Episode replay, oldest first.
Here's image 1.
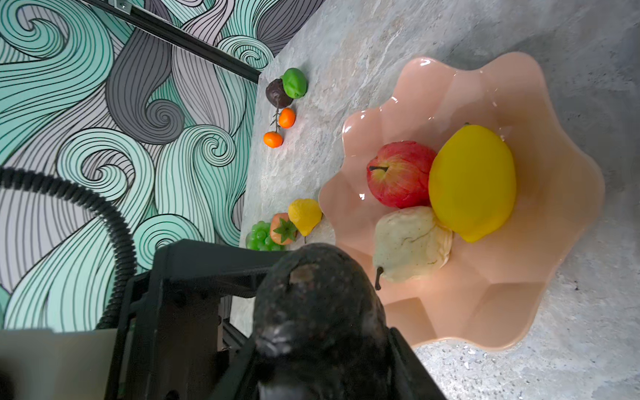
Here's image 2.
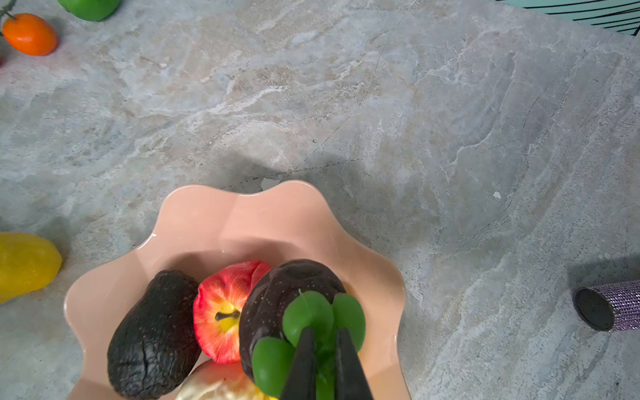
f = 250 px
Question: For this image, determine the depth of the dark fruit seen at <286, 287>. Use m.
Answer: About 0.11 m.

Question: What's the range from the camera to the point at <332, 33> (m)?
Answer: About 0.31 m.

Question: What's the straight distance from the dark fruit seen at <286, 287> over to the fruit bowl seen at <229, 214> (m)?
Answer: About 0.12 m.

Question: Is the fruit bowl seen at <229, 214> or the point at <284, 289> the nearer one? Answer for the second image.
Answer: The point at <284, 289>.

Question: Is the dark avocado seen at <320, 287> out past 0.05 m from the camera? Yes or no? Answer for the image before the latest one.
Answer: Yes.

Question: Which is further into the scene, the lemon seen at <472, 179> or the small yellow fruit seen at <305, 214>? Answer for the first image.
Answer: The small yellow fruit.

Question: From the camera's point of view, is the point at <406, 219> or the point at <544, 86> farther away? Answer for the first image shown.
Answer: The point at <406, 219>.

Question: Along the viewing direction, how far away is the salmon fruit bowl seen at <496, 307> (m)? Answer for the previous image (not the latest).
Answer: About 0.18 m.

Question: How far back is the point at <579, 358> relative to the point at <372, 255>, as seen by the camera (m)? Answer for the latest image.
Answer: About 0.04 m.

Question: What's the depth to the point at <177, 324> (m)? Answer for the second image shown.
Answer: About 0.17 m.

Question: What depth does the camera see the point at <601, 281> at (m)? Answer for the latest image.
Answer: About 0.25 m.

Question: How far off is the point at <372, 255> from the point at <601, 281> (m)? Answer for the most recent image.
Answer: About 0.25 m.

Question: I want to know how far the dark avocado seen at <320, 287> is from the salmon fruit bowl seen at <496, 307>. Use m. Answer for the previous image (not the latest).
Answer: About 0.17 m.

